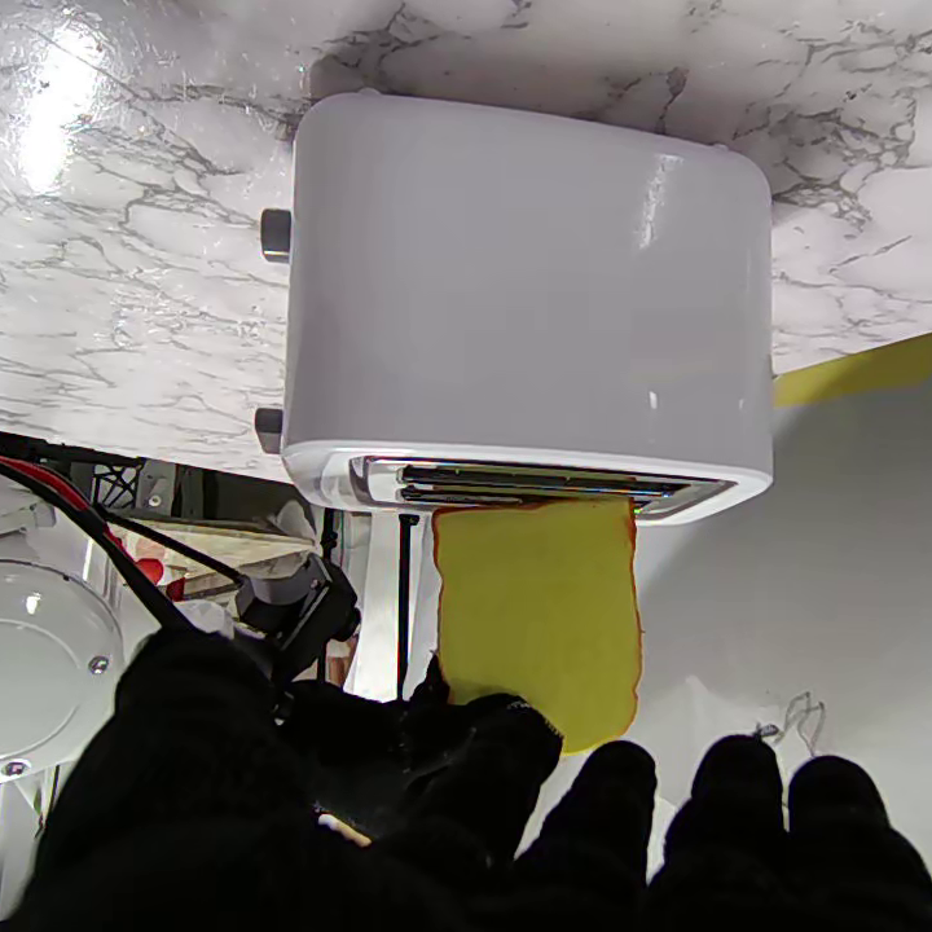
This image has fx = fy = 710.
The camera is 24.1 centimeters above the table.
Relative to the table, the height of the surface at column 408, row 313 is 11.3 centimeters.
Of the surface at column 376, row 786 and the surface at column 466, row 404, the surface at column 466, row 404 is lower.
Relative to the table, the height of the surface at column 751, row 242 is 5.7 centimeters.
